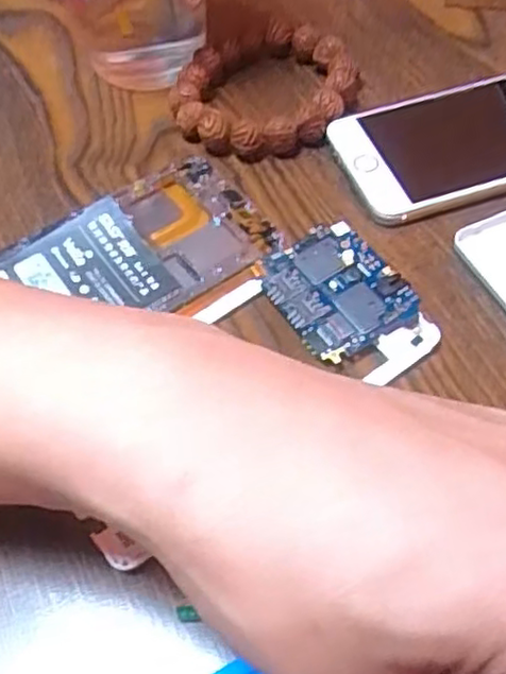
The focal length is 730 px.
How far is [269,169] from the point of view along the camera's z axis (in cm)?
33.3

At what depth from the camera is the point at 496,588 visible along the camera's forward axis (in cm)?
13.1

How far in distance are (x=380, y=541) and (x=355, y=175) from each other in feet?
0.71

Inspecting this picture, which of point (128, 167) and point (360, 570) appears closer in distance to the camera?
point (360, 570)

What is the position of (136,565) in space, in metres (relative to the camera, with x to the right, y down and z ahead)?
(-0.036, 0.071, 0.221)

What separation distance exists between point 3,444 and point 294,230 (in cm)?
16.9

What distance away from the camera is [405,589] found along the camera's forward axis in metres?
0.13

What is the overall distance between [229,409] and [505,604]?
0.07 metres

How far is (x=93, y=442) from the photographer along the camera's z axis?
156mm

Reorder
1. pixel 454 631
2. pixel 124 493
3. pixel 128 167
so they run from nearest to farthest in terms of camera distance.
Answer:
pixel 454 631
pixel 124 493
pixel 128 167

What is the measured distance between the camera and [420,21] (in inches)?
15.52

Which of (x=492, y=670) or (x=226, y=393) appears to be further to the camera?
(x=226, y=393)

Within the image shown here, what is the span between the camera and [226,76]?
374 millimetres

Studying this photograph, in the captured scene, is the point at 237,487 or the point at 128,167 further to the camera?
the point at 128,167

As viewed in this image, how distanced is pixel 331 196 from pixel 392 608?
0.22 meters

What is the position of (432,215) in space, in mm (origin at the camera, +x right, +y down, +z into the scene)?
(75, -50, 310)

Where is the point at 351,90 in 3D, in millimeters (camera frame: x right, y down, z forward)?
(46, -114, 353)

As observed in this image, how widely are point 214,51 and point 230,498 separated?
27.1 centimetres

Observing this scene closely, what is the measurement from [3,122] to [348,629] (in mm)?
310

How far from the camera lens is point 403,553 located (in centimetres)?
13.6

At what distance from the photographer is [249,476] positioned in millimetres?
148

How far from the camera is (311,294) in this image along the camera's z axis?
281 millimetres

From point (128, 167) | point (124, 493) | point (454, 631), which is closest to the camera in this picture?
point (454, 631)
